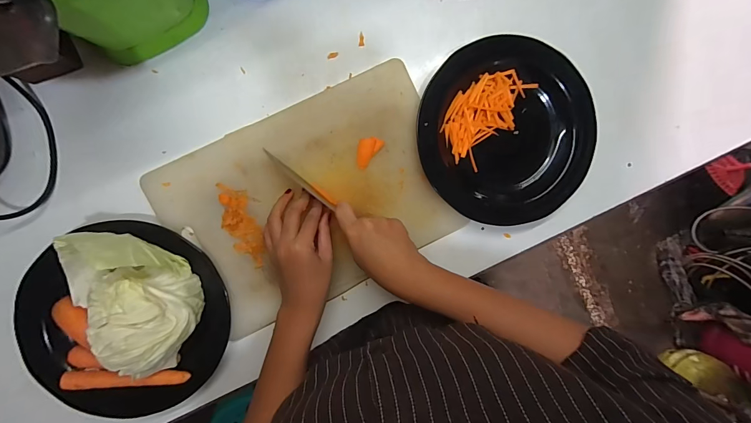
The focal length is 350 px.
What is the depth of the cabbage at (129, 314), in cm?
37.8
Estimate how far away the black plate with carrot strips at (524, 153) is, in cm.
44.6
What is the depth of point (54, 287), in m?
0.333
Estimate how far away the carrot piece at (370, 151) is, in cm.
43.4
